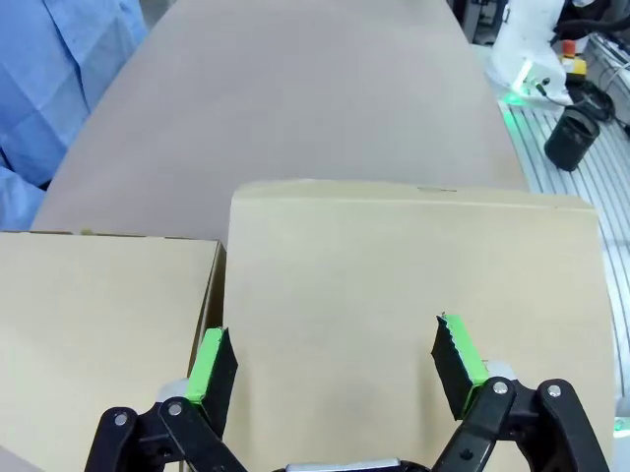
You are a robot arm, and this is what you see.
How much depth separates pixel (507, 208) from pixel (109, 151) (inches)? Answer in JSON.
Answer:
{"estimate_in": 8.1}
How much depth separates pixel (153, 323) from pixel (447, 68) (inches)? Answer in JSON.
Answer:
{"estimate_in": 10.6}
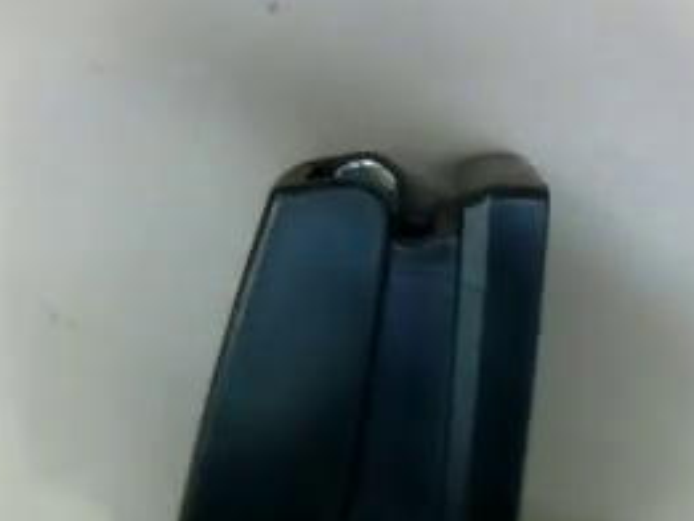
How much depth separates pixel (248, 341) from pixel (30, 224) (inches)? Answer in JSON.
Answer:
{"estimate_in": 1.0}
